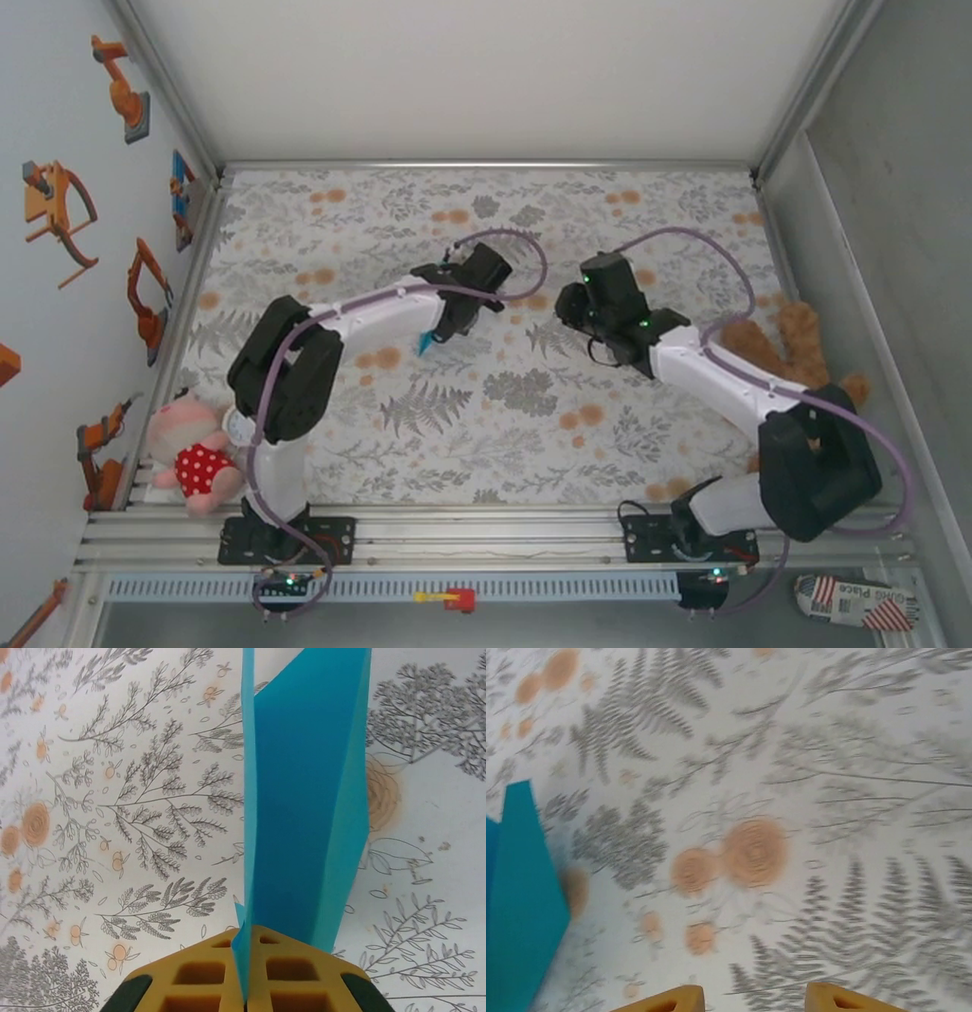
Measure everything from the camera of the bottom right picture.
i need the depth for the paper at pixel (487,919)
approximately 27.0 cm
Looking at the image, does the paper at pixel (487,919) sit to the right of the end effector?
no
